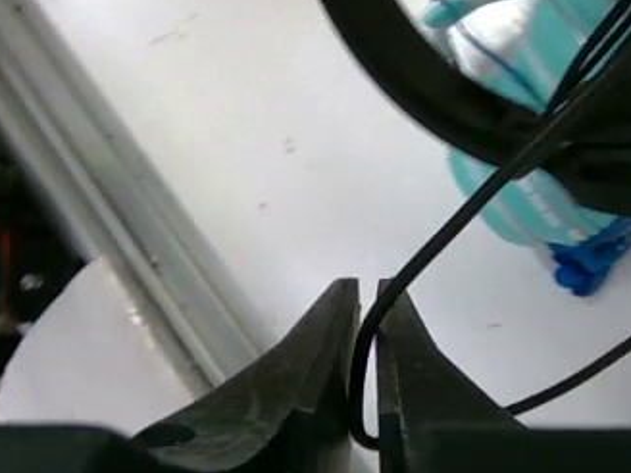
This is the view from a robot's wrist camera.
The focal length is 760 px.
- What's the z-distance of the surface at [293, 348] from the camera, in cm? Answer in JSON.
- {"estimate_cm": 10.6}
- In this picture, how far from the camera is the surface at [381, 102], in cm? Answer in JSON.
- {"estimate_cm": 43.1}
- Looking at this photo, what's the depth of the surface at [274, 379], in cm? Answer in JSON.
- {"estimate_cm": 9.4}
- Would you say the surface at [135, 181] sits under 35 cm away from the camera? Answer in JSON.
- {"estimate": false}
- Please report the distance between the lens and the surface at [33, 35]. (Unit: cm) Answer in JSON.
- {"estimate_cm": 58.1}
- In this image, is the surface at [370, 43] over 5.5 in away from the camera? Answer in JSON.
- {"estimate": true}
